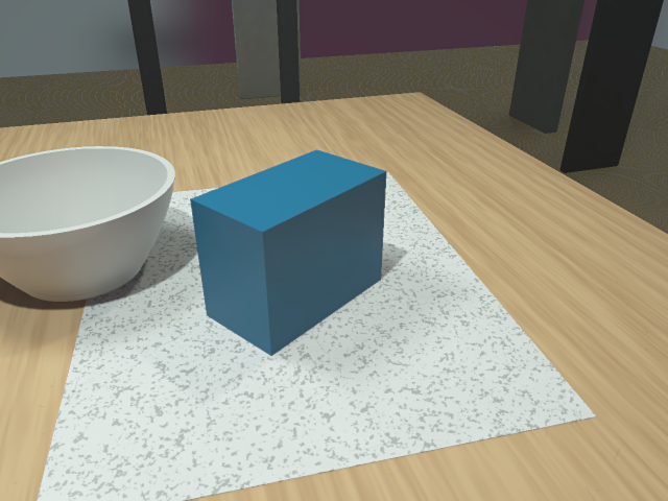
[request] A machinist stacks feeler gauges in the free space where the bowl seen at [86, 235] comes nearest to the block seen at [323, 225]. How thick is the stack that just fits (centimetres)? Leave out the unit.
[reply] 4.1
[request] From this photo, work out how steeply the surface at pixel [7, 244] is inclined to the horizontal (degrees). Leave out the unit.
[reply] 77
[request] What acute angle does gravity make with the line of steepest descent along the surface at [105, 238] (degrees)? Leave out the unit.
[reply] 19
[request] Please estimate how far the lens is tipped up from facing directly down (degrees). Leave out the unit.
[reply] 60
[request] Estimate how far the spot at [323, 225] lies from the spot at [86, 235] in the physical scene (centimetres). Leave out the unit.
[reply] 13.6
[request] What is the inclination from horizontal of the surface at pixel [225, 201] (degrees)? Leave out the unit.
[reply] 0
